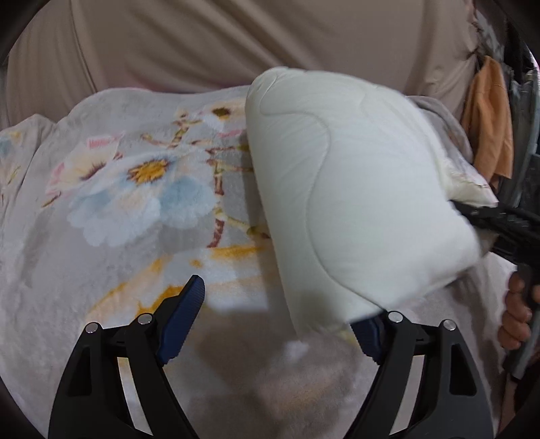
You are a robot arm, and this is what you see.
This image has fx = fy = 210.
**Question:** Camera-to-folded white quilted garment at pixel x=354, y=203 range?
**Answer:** Approximately 3.5 inches.

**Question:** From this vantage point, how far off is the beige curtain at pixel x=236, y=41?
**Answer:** Approximately 13.9 inches.

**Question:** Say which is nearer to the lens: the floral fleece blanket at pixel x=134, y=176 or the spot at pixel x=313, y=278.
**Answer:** The spot at pixel x=313, y=278.

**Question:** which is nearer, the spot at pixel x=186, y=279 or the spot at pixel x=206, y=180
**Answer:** The spot at pixel x=186, y=279.

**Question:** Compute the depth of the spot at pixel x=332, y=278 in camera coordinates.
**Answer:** Approximately 3.3 inches.

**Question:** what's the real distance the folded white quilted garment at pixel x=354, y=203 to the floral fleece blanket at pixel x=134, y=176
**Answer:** Approximately 10.8 inches.

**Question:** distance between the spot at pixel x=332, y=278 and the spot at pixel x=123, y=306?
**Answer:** Approximately 5.7 inches.

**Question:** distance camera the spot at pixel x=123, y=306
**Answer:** Approximately 4.7 inches.

